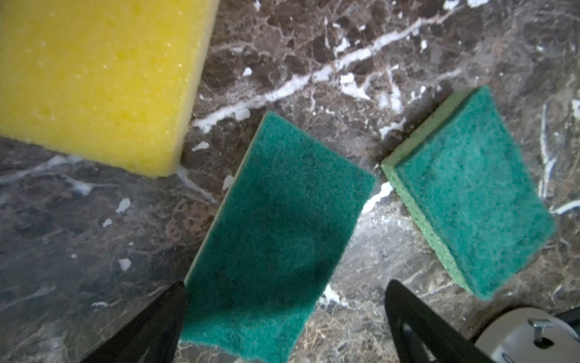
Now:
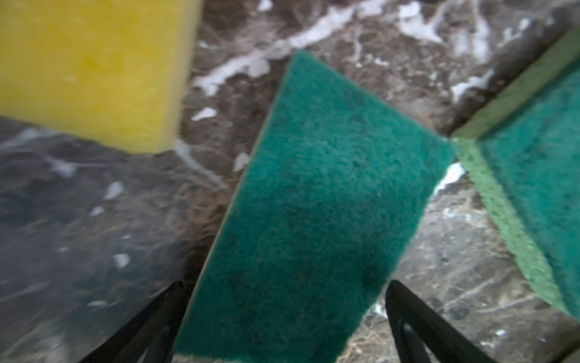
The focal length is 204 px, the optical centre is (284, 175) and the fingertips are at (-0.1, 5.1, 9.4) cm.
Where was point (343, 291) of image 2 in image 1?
[301, 282]
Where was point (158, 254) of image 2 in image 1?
[157, 258]
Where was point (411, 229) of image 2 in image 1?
[348, 234]
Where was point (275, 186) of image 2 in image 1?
[251, 201]
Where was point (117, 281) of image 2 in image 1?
[119, 283]
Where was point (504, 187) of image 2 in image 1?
[415, 199]
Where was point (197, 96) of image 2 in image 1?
[196, 133]
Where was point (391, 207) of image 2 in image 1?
[334, 218]
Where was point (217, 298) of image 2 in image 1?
[204, 288]
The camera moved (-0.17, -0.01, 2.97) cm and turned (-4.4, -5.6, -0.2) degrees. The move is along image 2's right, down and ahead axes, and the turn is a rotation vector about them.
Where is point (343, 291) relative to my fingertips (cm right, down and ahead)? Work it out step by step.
Same point in image 1: (301, 282)
Lens distortion: small
Without the rotation = (301, 282) rotated by (4.4, 5.6, 0.2) degrees = (320, 264)
Disparity in y = 264 - 291 = -27 px
Pixels from centre = 264 - 175 = 89 px
Depth = (focal length * move down - pixels from centre * move ahead) / disparity = (204 * (-0.01) - 89 * 2.97) / (-27) = (-2.04 - 264.33) / (-27) = -266.37 / (-27) = 9.9 cm
Right of the camera ≈ 2.9 cm
Down from the camera ≈ 5.3 cm
Offset = (right, down, depth) - fingertips = (2.9, 5.3, 9.9) - (-0.1, 5.1, 9.4) = (3.0, 0.2, 0.5) cm
Between the fingers? maybe
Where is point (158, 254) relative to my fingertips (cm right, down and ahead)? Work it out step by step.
Same point in image 1: (157, 258)
Lens distortion: small
Without the rotation = (157, 258) rotated by (4.4, 5.6, 0.2) degrees = (186, 236)
Disparity in x = 186 - 158 = 28 px
Pixels from centre = 186 - 284 = -98 px
Depth = (focal length * move right - pixels from centre * move ahead) / disparity = (204 * (-0.17) - (-98) * 2.97) / 28 = (-34.68 - (-291.06)) / 28 = 256.38 / 28 = 9.2 cm
Right of the camera ≈ -5.6 cm
Down from the camera ≈ 3.3 cm
Offset = (right, down, depth) - fingertips = (-5.6, 3.3, 9.2) - (-0.1, 5.1, 9.4) = (-5.5, -1.8, -0.2) cm
Between the fingers? no
